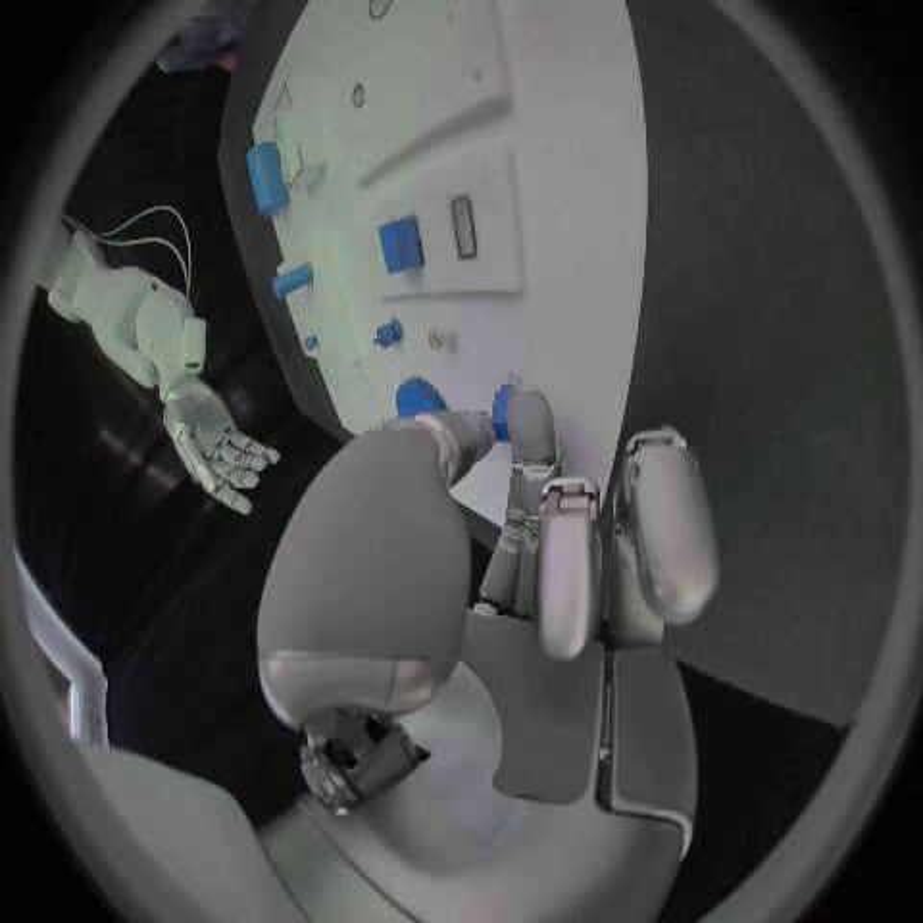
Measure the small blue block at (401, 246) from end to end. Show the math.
Physical span ≈ 2.2 cm
Opposite edges: (396, 222), (406, 270)
Span in the image = √((406 − 396)² + (270 − 222)²) = 49 px
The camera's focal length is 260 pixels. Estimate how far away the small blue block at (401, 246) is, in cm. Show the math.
Depth = focal length × physical span / span in the image = 260 × 2.2 / 49 = 11.7 cm
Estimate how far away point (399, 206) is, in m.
0.123
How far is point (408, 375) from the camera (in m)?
0.216
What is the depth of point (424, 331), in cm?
17.4
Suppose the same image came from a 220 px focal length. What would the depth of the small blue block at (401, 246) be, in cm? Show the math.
Depth = focal length × physical span / span in the image = 220 × 2.2 / 49 = 9.9 cm
